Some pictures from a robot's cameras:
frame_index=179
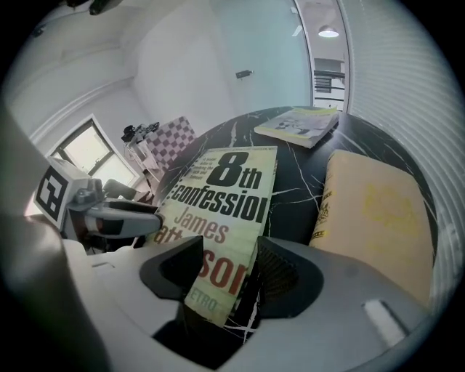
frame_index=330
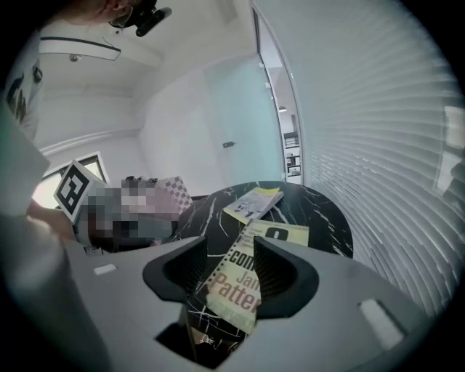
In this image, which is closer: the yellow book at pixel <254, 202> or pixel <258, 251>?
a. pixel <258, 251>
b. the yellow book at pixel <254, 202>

a.

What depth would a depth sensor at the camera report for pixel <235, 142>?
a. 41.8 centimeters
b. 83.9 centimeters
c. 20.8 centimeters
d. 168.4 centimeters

d.

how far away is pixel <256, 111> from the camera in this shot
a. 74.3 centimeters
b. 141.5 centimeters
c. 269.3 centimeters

b.

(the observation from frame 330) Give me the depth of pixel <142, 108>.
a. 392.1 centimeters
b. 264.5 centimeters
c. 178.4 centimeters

c.

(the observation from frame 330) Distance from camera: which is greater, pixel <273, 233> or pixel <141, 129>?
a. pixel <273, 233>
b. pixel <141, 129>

b.

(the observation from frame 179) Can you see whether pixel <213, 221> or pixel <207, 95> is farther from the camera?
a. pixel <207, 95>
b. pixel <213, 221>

a.

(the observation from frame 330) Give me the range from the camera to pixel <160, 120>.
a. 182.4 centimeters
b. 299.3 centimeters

a.

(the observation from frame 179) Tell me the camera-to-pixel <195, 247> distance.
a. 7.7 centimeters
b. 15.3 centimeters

a.

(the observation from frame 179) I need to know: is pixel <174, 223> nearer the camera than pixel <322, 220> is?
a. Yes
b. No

b.

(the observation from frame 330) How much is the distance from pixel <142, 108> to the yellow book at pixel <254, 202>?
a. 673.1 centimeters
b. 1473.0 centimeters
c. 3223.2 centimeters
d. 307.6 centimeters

d.

